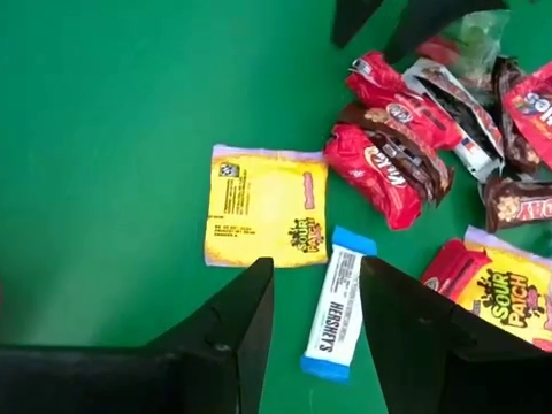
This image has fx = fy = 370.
**Question:** Measure how far the point at (328, 304) and the point at (37, 339) are from each other.
(a) 17.0 centimetres (b) 7.7 centimetres (c) 37.3 centimetres
**Answer:** a

**Question:** camera to the point at (46, 93) distance pls
(a) 36.9 centimetres (b) 22.4 centimetres (c) 99.6 centimetres (d) 60.6 centimetres
**Answer:** b

**Question:** Check whether the distance from the camera to the point at (32, 110) exceeds 10 centimetres.
(a) Yes (b) No
**Answer:** a

**Question:** Work out how far the point at (328, 304) is from the camera's viewpoint.
(a) 23.4 centimetres (b) 35.0 centimetres (c) 52.3 centimetres
**Answer:** a

